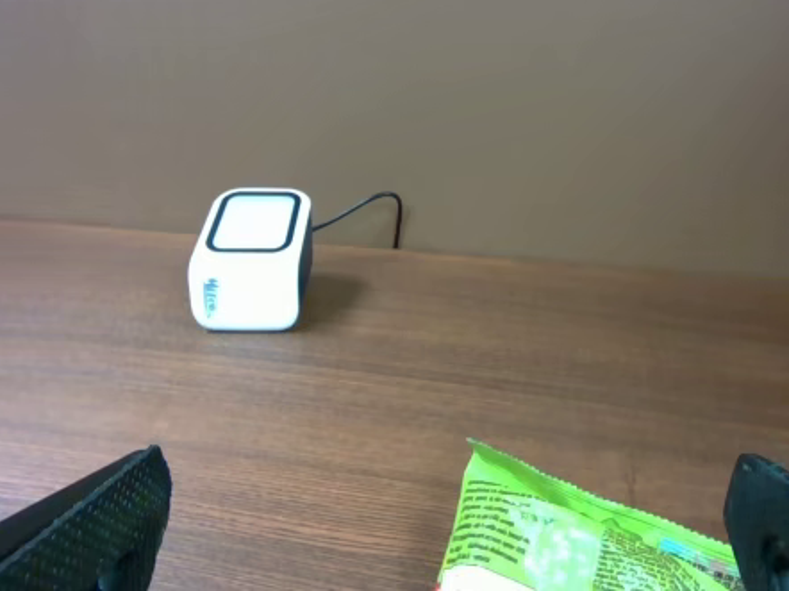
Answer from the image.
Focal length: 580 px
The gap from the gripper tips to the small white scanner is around 40 centimeters.
